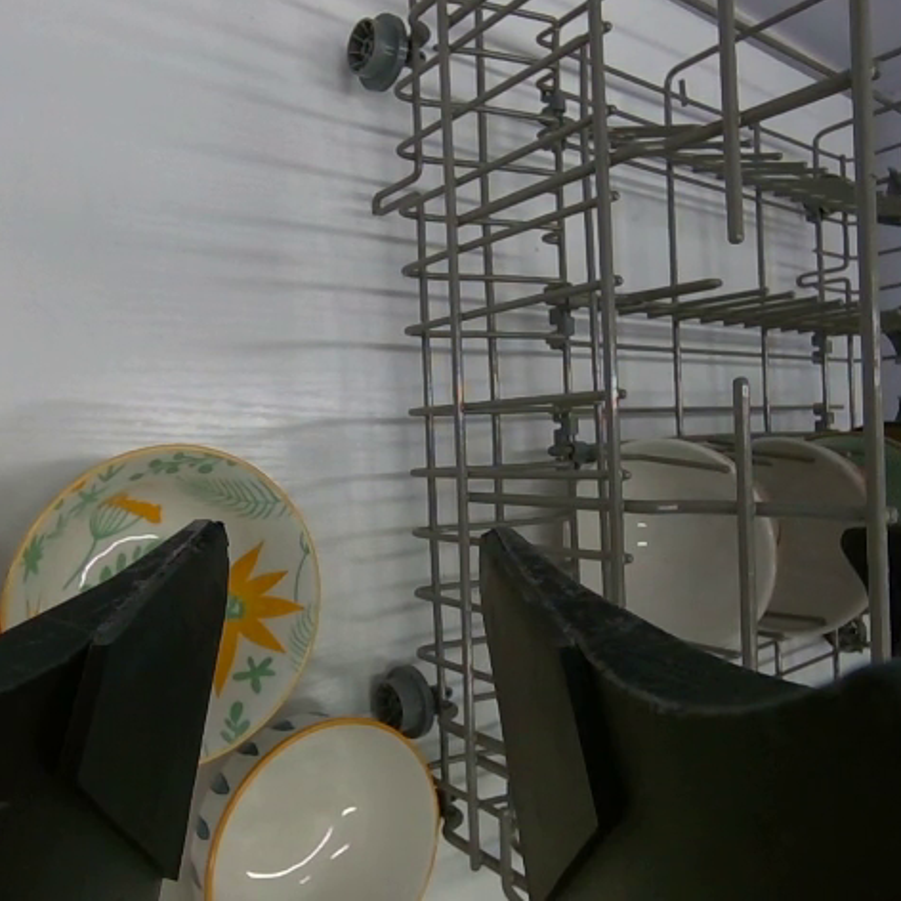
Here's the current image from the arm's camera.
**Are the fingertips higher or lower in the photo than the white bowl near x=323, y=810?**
higher

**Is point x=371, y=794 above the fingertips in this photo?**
no

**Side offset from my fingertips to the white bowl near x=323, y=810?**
left by 2.3 cm

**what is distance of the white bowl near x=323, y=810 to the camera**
34.7 cm

